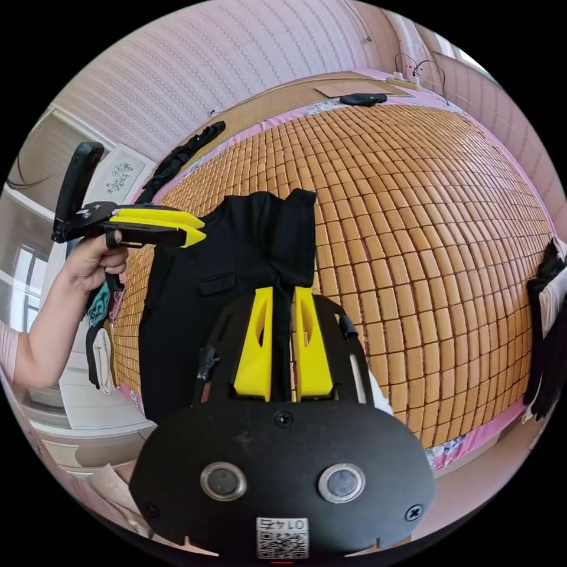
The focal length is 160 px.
> camera to the point at (x=149, y=249) distance pls
(in m) A rough figure will do.
0.53 m.
> From this vantage point, how far off is the point at (x=417, y=245)? (in m) A rough figure will do.
0.19 m.
> Taking depth into account, what's the distance between the point at (x=168, y=192) and the point at (x=417, y=245)? (in m) A rough figure will do.
0.99 m.
> What's the distance from my viewpoint to the point at (x=235, y=162)? (in m) A rough figure will do.
0.43 m.
